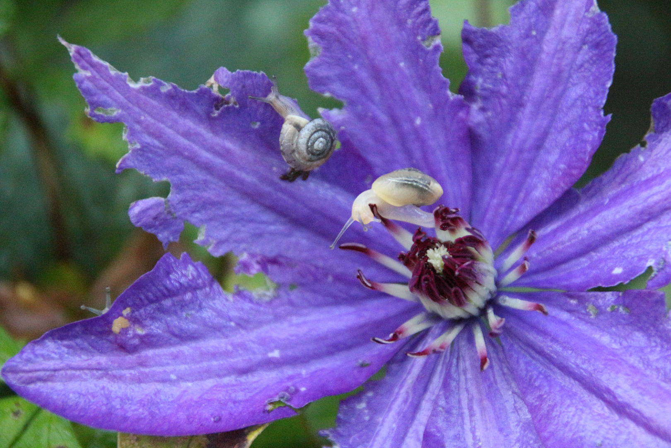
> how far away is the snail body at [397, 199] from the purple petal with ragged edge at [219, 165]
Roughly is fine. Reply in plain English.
Roughly 3 centimetres in a straight line.
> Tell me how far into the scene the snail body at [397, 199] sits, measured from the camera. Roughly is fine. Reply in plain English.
Approximately 17 centimetres.
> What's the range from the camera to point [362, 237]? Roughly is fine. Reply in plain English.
About 18 centimetres.
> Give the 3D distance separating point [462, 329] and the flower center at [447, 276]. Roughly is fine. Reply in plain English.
Straight line: 1 centimetre.
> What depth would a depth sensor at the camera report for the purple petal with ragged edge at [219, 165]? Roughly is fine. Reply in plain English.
17 centimetres.
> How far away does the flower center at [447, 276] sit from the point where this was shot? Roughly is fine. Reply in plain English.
Approximately 17 centimetres.
